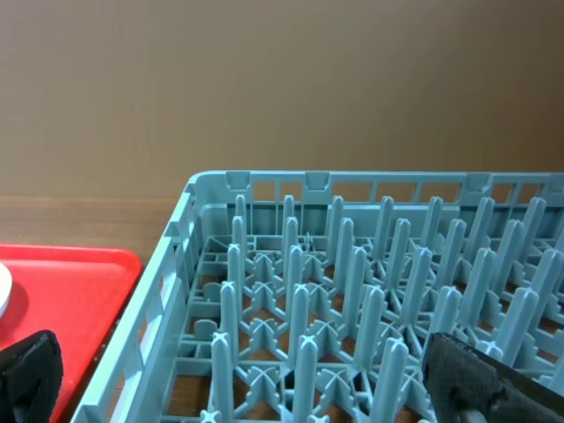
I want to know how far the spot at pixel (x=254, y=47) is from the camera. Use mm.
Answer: approximately 521 mm
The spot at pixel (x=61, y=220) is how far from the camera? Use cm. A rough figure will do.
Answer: approximately 54 cm
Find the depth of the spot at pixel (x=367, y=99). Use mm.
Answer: approximately 559 mm
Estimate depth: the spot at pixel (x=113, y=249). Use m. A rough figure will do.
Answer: approximately 0.45 m
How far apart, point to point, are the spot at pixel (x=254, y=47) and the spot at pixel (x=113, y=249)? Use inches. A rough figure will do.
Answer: approximately 13 in
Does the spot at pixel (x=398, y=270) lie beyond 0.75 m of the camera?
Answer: nope
